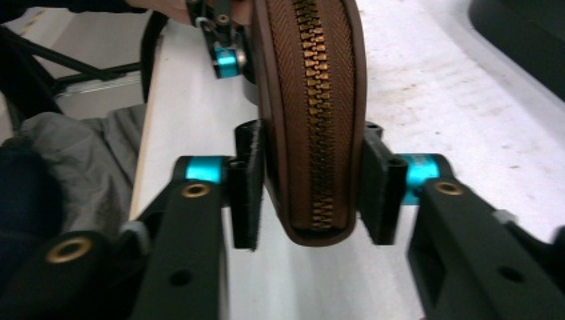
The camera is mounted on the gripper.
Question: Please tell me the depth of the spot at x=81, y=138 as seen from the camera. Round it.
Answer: The depth is 33 cm.

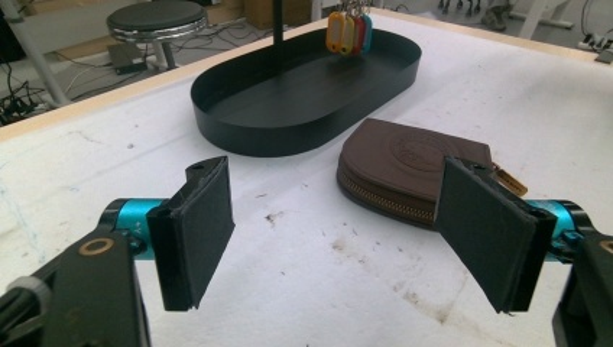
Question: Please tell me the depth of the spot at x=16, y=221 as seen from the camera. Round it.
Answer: The depth is 22 cm.

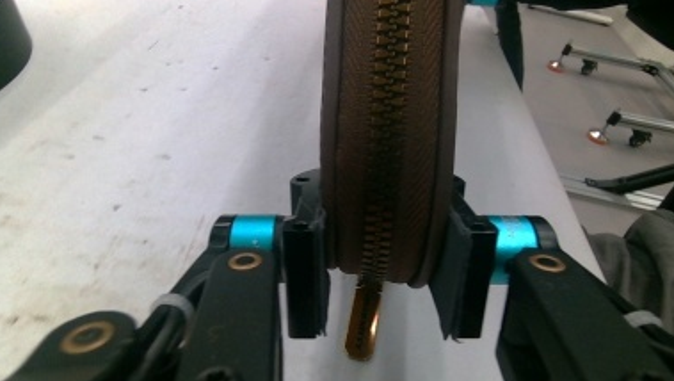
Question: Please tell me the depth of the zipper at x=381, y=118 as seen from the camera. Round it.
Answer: The depth is 8 cm.

